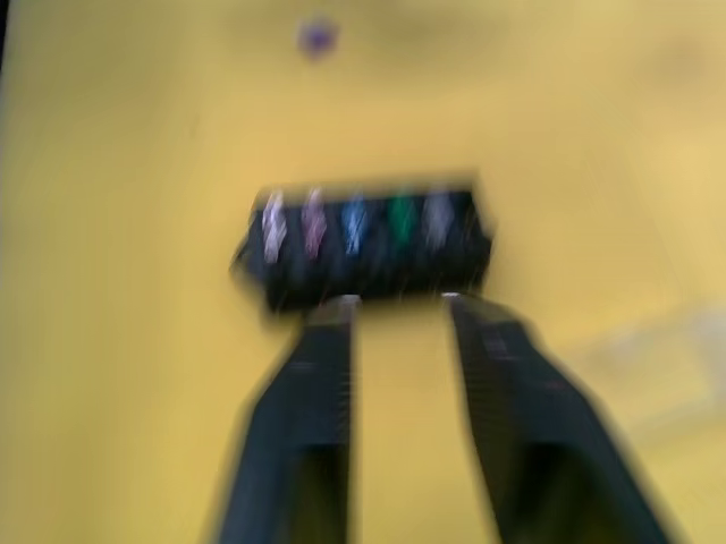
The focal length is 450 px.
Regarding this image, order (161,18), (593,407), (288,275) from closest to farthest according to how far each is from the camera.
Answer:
(593,407)
(288,275)
(161,18)

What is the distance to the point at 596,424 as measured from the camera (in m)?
0.062

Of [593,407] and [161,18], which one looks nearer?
[593,407]

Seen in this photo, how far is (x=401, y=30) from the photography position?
243 mm

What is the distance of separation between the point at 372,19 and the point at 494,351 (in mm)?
229

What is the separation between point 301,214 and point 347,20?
0.449 feet

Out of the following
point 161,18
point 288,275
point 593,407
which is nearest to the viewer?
point 593,407

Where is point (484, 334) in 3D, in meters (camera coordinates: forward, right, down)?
(0.075, 0.020, 0.011)

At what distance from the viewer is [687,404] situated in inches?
7.16

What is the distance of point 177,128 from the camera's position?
0.673ft

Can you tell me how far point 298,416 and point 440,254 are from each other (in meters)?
0.111

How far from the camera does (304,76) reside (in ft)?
0.733

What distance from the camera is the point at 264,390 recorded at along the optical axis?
66 mm

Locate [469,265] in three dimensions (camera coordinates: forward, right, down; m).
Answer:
(0.165, 0.039, -0.001)

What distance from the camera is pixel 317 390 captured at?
2.59 inches

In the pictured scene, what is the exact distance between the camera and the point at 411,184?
20.7 cm

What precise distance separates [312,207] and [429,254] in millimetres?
47

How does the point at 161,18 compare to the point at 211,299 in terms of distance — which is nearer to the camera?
the point at 211,299

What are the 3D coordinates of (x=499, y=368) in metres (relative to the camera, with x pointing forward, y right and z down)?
(0.068, 0.021, 0.015)

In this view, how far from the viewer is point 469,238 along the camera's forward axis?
168 mm

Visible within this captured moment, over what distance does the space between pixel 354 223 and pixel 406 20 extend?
0.485 ft

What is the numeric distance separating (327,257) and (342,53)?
13.0cm
